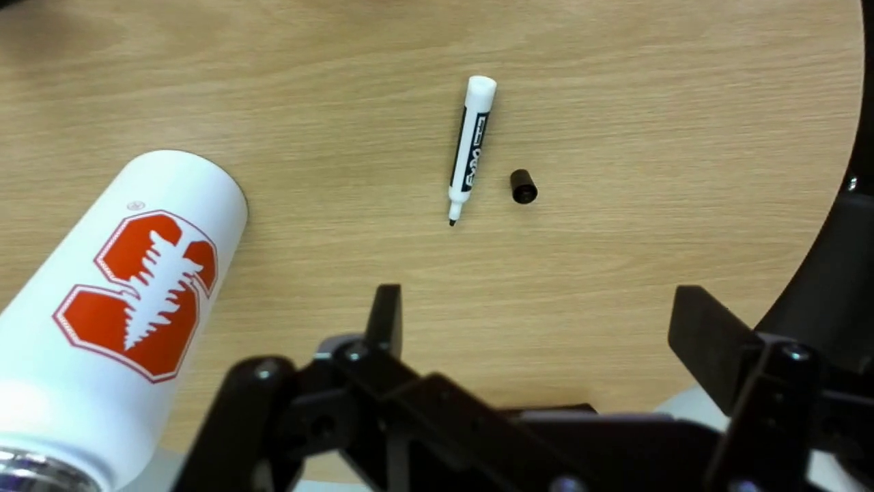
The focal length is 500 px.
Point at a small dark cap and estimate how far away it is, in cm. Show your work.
Location: (523, 186)
Endpoints: (520, 169), (527, 204)
Size in pixels = √((527 − 520)² + (204 − 169)²) = 36 px
Physical size ≈ 2.8 cm
Distance from the camera = focal length × physical size / size in pixels = 500 × 2.8 / 36 = 38.9 cm
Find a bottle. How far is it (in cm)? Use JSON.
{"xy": [126, 308], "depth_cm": 24.3}
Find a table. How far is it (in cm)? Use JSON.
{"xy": [683, 137], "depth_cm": 37.2}
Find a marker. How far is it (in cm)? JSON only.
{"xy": [471, 144], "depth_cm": 34.4}
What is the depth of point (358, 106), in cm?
34.2
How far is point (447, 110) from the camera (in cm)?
34.8
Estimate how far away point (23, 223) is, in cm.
38.5
